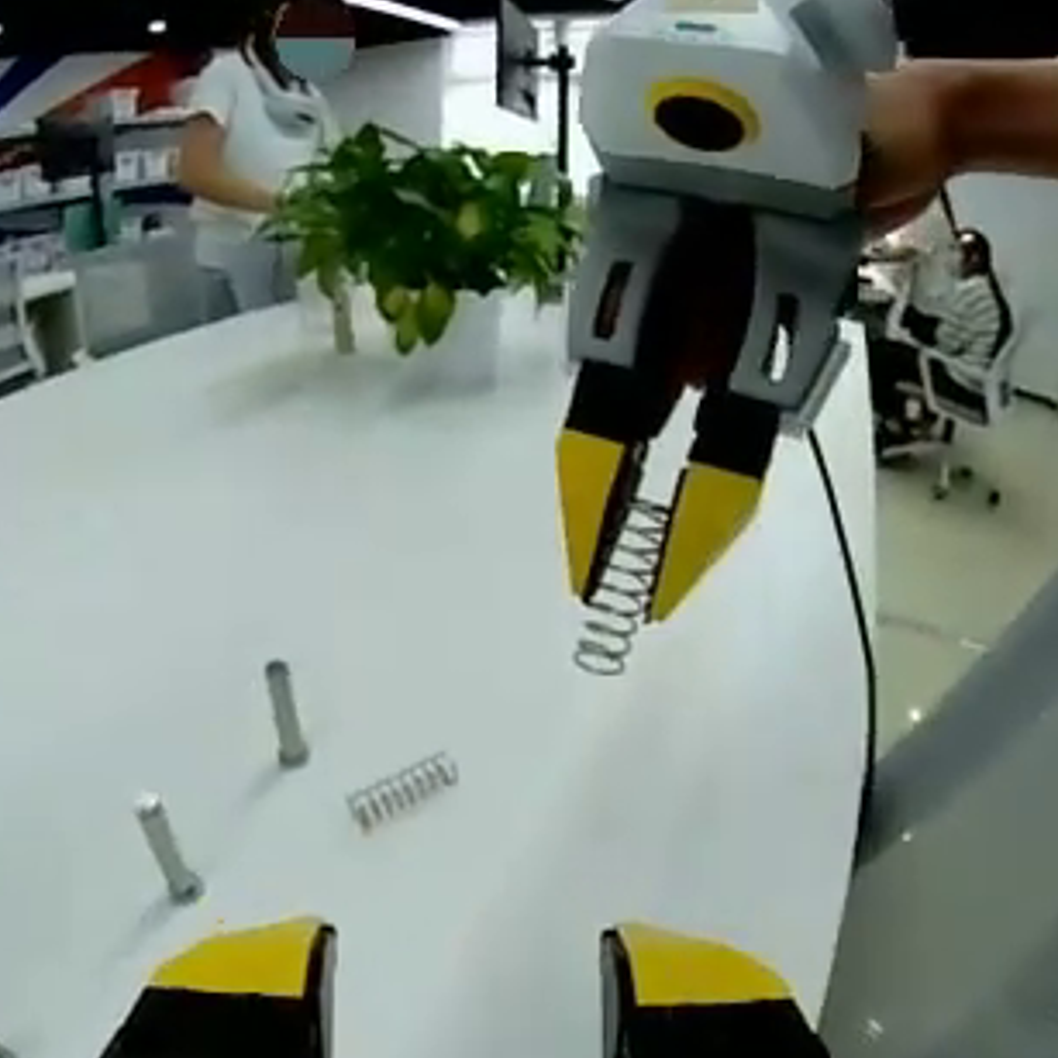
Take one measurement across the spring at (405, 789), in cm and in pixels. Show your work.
Real span ≈ 5.6 cm
Opposite edges: (351, 816), (457, 765)
Span in the image = √((457 − 351)² + (816 − 765)²) = 118 px
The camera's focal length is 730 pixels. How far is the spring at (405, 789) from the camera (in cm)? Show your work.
Depth = focal length × real span ÷ span in the image = 730 × 5.6 ÷ 118 = 34.6 cm
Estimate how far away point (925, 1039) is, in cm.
22.2
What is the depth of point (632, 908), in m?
0.278
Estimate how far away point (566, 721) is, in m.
0.377
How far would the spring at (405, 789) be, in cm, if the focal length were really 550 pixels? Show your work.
Depth = focal length × real span ÷ span in the image = 550 × 5.6 ÷ 118 = 26.1 cm
